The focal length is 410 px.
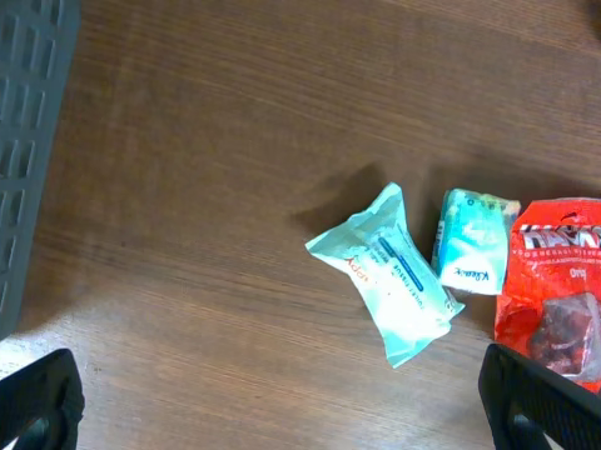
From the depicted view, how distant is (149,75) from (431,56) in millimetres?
231

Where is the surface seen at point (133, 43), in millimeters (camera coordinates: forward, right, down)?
(328, -138, -150)

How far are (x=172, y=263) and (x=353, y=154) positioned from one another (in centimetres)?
18.0

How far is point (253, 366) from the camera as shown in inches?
14.05

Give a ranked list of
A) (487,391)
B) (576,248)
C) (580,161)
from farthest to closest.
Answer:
(580,161) > (576,248) > (487,391)

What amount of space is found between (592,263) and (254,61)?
31.1 centimetres

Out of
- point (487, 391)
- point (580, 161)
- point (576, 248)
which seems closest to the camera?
point (487, 391)

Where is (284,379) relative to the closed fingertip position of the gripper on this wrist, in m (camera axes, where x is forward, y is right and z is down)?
(0.263, -0.009, 0.103)

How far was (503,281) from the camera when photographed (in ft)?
1.061

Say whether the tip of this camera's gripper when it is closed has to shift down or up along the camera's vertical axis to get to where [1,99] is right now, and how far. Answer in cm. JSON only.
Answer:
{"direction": "up", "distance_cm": 11.2}

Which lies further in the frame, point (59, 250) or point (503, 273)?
point (59, 250)

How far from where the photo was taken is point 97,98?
33.2cm

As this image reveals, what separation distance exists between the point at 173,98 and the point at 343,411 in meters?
0.309

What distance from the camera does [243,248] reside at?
0.346 meters

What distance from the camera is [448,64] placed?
33.3 cm

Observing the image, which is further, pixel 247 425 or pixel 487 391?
pixel 247 425

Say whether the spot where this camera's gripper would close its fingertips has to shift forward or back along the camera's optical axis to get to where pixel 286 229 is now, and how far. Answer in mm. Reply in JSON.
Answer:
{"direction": "forward", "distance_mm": 250}

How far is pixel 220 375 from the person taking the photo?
14.08 inches

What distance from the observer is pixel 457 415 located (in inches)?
14.28

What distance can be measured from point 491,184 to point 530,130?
0.174 feet

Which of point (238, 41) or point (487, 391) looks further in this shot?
point (238, 41)

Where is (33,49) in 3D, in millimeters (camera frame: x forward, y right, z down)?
(262, -179, -118)

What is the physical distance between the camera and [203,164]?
339 millimetres

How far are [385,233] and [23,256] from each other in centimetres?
30.0

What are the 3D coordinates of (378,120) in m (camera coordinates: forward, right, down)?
(0.337, 0.064, -0.086)

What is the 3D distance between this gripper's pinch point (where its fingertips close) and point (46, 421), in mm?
51

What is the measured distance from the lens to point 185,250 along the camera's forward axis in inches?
13.62
